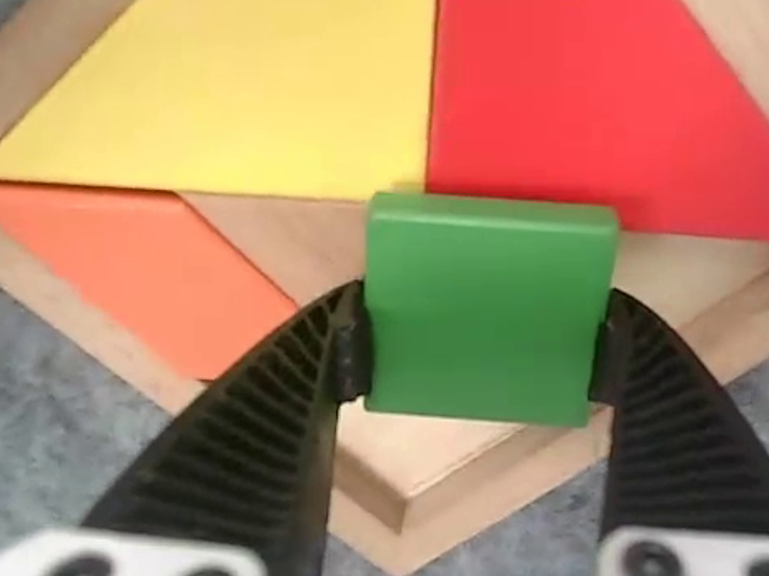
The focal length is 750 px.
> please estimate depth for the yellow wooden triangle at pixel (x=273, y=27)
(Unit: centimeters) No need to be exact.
12 centimeters.
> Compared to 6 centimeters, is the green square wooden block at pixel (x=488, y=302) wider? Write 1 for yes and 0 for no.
0
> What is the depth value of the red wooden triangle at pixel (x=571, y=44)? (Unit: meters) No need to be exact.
0.12 meters.
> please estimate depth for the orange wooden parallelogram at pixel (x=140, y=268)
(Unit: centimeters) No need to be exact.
14 centimeters.
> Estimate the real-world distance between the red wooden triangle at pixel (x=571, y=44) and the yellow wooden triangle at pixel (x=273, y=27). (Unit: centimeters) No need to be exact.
5 centimeters.
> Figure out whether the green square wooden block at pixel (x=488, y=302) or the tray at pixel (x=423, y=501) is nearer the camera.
The green square wooden block.
